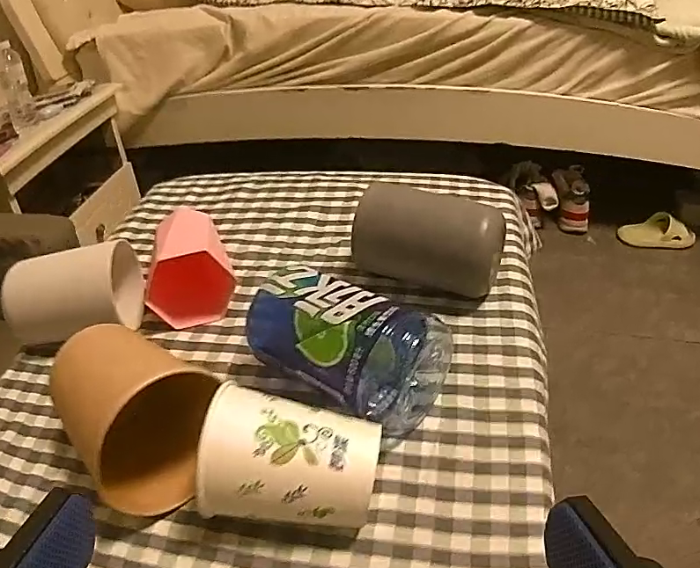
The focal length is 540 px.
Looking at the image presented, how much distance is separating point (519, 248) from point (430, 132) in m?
0.88

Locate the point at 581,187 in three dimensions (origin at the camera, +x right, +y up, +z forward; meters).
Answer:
(0.617, 0.266, 1.344)

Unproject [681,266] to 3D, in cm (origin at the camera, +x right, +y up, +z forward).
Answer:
(87.8, 6.6, 124.5)

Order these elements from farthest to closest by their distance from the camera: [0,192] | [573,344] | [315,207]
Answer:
1. [573,344]
2. [0,192]
3. [315,207]

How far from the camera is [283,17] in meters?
1.20

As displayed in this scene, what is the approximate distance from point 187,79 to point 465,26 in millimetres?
698

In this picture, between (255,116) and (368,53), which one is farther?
(255,116)

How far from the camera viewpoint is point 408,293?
0.41m

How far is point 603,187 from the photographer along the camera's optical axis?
4.882 feet

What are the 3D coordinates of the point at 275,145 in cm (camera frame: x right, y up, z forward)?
(-20.1, 38.3, 145.0)

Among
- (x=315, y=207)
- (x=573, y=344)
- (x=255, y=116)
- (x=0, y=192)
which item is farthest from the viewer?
(x=255, y=116)

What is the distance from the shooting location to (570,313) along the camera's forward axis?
3.690 ft

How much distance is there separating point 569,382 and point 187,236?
2.729 ft

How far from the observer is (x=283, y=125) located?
1306 millimetres

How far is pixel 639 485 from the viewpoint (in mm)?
784

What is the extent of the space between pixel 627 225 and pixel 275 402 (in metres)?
1.41

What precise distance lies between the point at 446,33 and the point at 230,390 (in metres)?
1.11

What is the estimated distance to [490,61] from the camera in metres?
1.15

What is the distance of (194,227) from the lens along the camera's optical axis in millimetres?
401

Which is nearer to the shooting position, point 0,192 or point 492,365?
point 492,365

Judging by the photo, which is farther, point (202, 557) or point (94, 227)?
point (94, 227)

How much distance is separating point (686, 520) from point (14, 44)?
1.95 meters

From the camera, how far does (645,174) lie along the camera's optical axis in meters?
1.50
